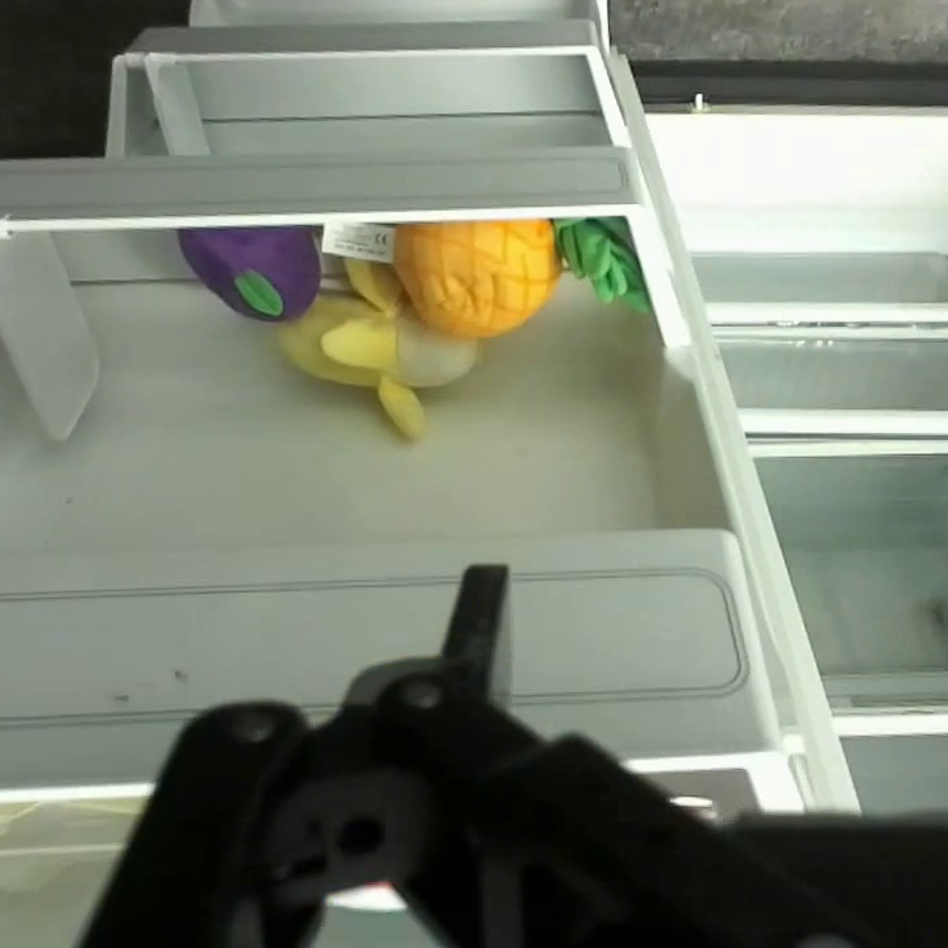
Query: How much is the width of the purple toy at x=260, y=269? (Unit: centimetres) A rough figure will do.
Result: Approximately 7 cm.
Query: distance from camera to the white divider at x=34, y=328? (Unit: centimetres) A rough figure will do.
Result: Approximately 55 cm.
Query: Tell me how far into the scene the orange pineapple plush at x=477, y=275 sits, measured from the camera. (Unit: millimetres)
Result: Approximately 528 mm.
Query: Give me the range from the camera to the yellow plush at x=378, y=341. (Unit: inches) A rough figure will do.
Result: Approximately 23 in.
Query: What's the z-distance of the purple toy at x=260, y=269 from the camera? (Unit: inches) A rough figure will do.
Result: Approximately 22 in.
